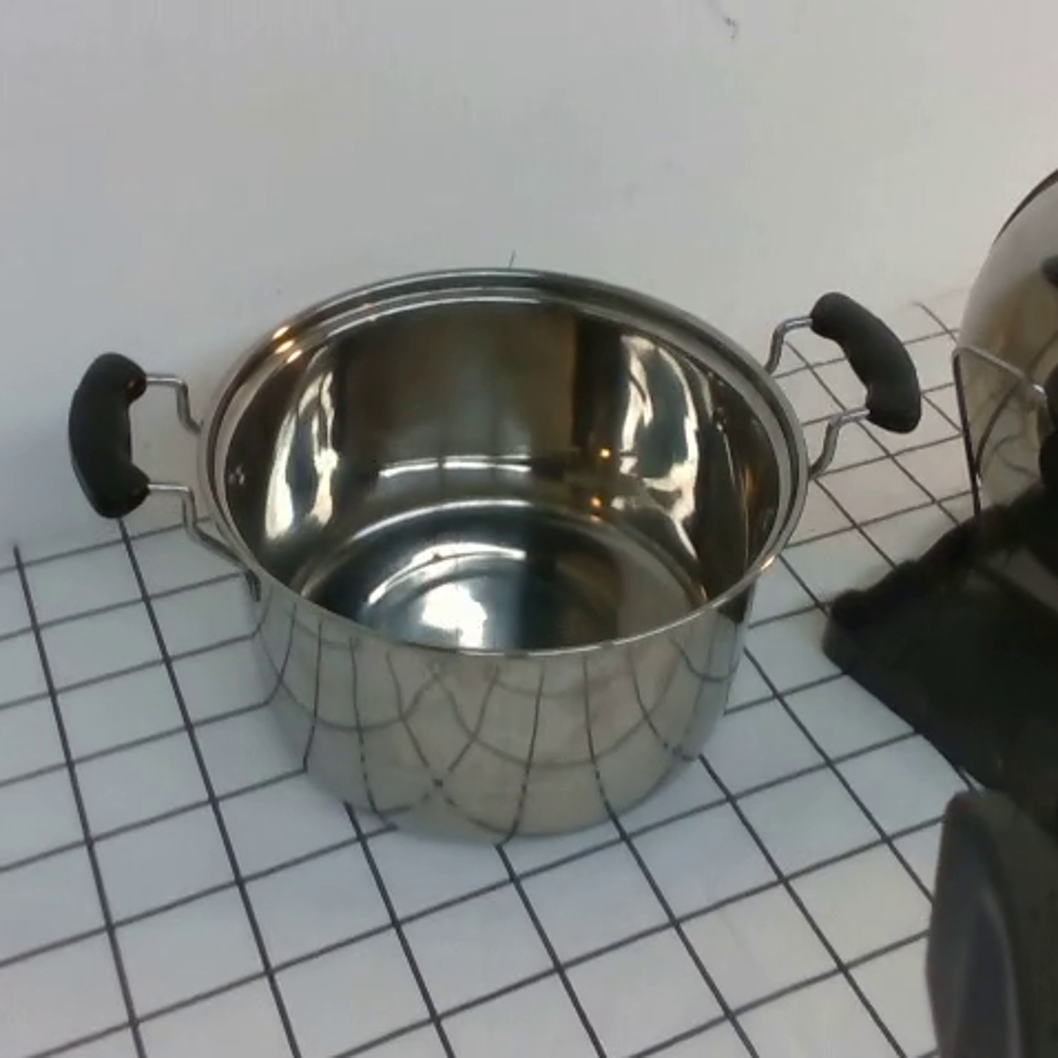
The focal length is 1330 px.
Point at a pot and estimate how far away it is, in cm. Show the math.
Position in the image: (503, 496)
Endpoints: (462, 833), (505, 270)
Apparent size = sqrt((505 - 462)^2 + (833 - 270)^2) = 565 px
True size ≈ 25.5 cm
Distance from the camera = focal length * true size / apparent size = 1330 * 25.5 / 565 = 60.0 cm
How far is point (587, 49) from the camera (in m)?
0.607
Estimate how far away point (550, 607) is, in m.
0.634
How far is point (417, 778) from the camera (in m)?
0.512
